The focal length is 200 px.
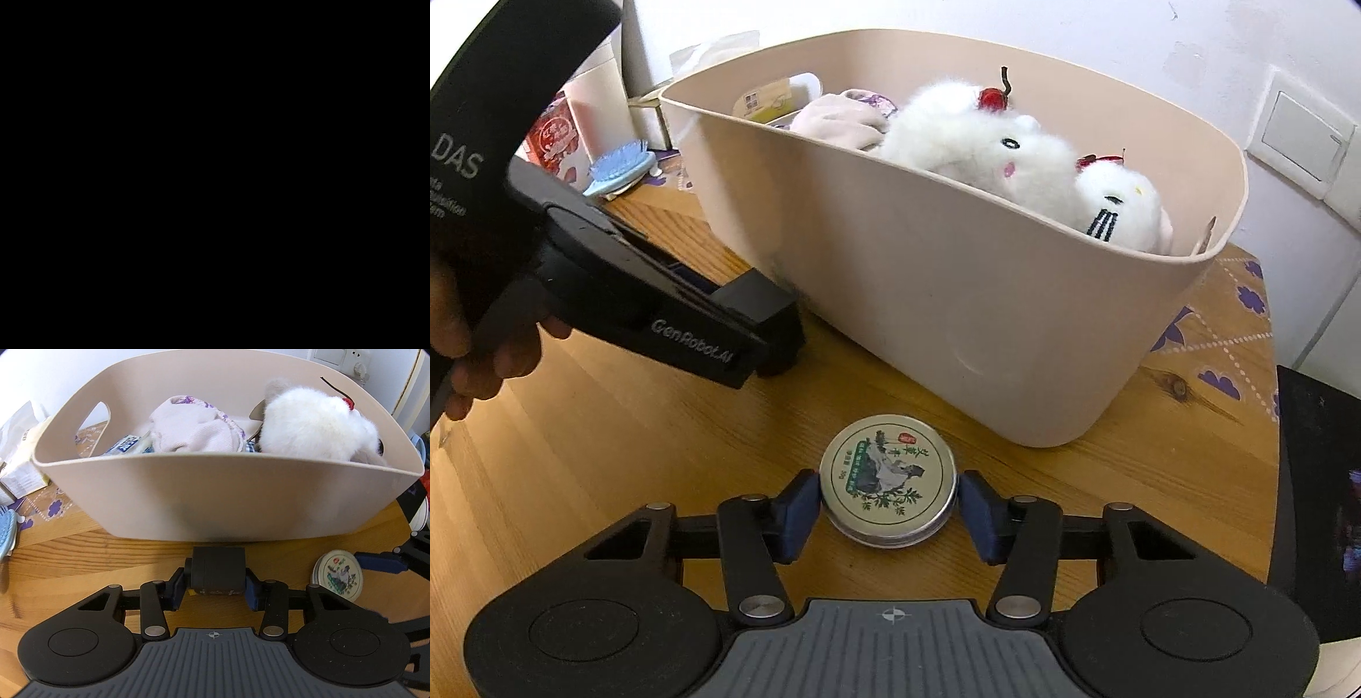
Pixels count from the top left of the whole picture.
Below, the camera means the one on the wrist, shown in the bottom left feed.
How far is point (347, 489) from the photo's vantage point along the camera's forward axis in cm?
9.0

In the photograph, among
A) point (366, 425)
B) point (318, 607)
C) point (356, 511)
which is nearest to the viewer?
point (318, 607)

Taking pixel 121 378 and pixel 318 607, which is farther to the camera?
pixel 121 378

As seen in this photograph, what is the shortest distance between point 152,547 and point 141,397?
0.194 metres

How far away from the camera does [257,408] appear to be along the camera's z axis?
0.184 m

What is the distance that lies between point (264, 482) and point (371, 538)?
0.197 m

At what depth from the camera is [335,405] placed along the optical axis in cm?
8.7

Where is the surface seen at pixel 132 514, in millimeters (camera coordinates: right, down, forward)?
(-51, -7, 120)

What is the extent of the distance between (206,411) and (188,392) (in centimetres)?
13.0

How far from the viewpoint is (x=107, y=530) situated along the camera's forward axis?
15.6 cm

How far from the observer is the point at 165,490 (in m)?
0.094

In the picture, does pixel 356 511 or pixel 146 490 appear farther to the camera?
pixel 356 511

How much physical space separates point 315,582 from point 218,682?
14.3 cm

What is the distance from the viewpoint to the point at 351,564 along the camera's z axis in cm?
14.8

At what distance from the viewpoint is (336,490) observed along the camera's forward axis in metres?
0.092

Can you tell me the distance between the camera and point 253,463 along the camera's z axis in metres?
0.074

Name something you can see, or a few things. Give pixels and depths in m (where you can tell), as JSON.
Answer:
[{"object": "beige plastic basket", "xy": [228, 499], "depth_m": 0.101}, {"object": "small black box", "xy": [218, 573], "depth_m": 0.134}, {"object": "tissue pack", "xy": [18, 456]}, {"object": "pink cloth", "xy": [194, 429], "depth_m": 0.118}, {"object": "tin", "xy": [338, 574], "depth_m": 0.144}, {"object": "blue hairbrush", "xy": [7, 534]}]

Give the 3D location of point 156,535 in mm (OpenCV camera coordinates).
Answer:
(-47, 9, 157)
